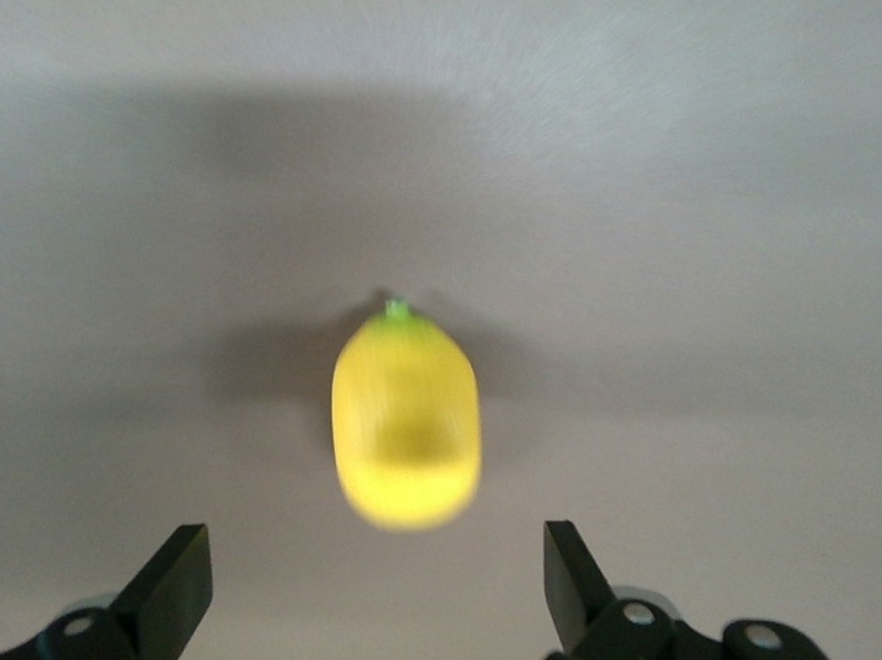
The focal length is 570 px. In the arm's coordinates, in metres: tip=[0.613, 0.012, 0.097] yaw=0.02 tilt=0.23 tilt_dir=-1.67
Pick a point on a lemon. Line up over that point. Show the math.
Lemon: pixel (404, 390)
Spot straight below the gripper: (387, 450)
Offset right in the picture ~ 0.006 m
Offset up in the picture ~ 0.021 m
Picture right, in the arm's axes = (cos(yaw), sin(yaw)) = (cos(0.02), sin(0.02)) = (1.000, 0.020)
Picture up, in the arm's axes = (-sin(yaw), cos(yaw)) = (-0.020, 1.000)
Move = offset right * picture right + offset up * picture up = 0.006 * (1.000, 0.020) + 0.021 * (-0.020, 1.000) = (0.006, 0.021) m
Goal = tip + move = (0.613, 0.012) + (0.006, 0.021) = (0.619, 0.033) m
Length of the move = sqrt(0.006**2 + 0.021**2) = 0.022 m
Already lined up (within 0.02 m)? 0.022 >= 0.02, so no
